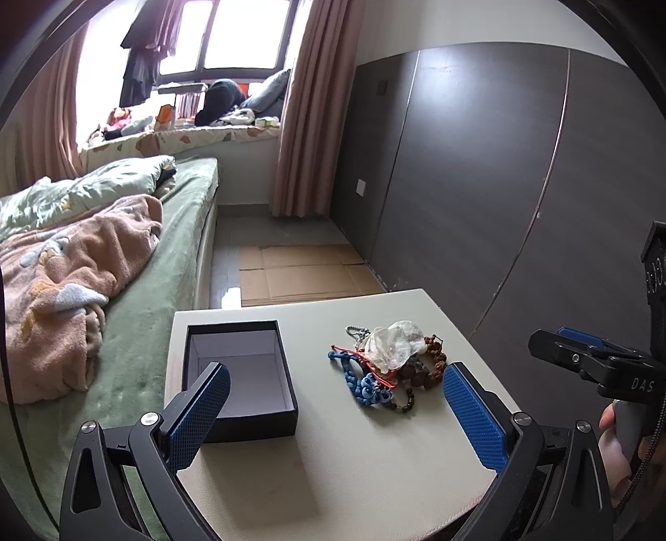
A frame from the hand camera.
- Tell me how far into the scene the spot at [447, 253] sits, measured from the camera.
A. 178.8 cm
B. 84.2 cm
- B
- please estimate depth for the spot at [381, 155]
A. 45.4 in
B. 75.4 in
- A
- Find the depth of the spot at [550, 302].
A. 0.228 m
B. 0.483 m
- B
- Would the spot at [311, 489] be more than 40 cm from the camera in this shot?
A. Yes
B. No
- B
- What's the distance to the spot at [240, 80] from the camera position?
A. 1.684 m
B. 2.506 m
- A
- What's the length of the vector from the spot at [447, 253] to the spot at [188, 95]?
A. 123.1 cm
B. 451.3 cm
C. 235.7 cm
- C
